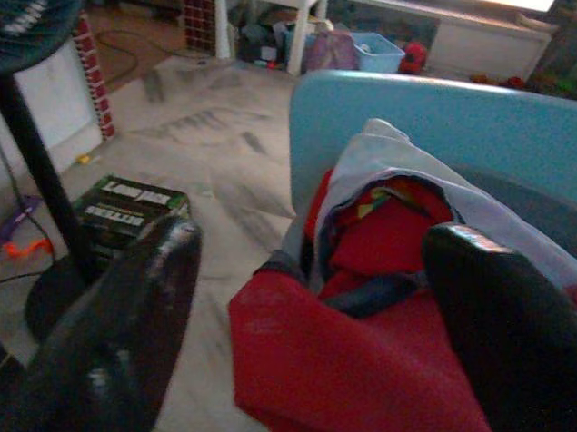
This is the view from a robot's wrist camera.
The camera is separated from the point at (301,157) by 0.42 m.
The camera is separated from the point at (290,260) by 0.24 m.
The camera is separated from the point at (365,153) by 0.26 m.
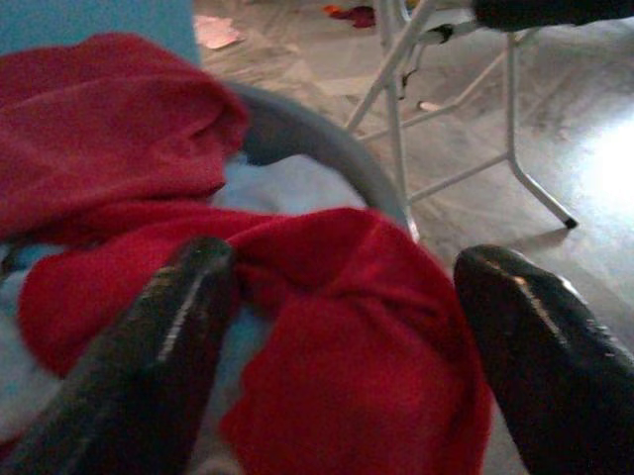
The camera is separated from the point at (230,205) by 0.20 m.
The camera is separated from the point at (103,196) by 0.16 m.
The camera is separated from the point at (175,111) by 0.22 m.
